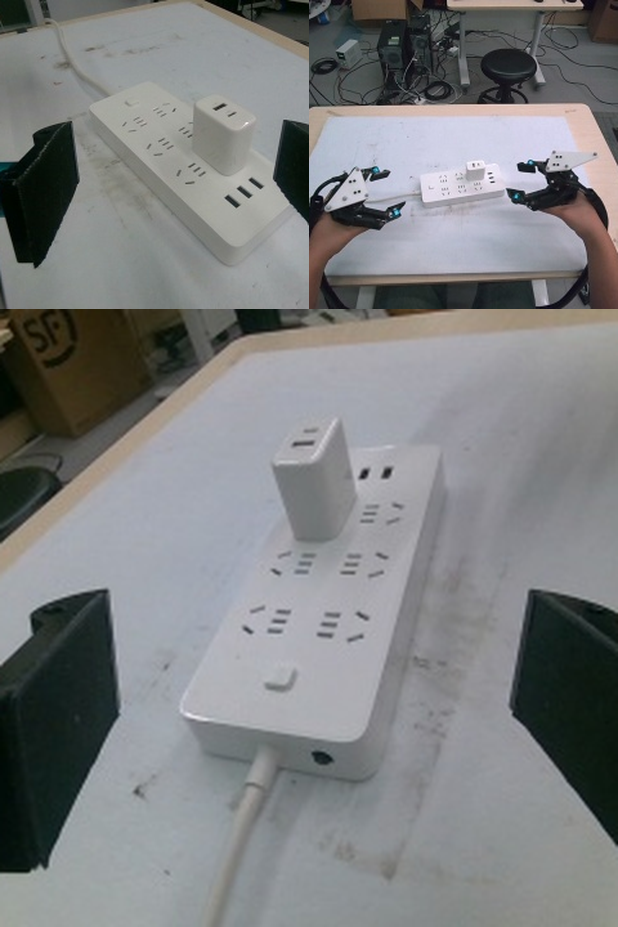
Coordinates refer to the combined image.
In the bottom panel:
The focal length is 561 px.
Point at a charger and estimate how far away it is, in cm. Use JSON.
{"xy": [313, 474], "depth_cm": 27.9}
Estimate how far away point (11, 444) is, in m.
2.58
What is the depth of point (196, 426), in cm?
54.0
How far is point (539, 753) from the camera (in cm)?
21.9
